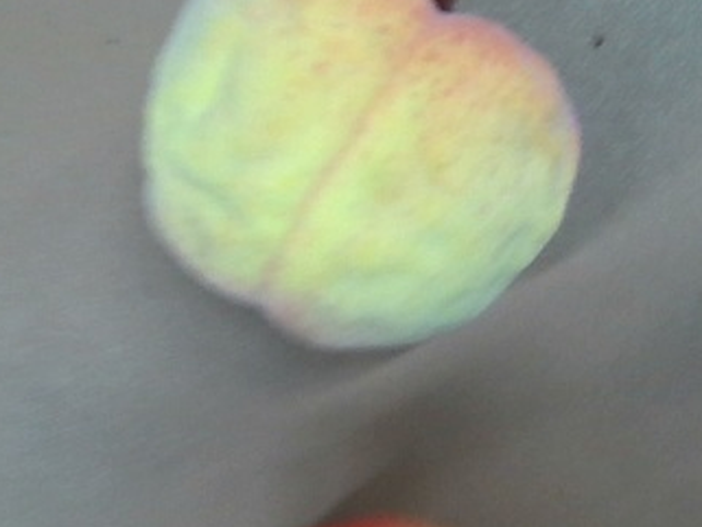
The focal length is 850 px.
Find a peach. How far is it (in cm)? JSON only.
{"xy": [361, 147], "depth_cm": 12.4}
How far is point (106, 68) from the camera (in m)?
0.196
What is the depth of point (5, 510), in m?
0.215
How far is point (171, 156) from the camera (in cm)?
13.4
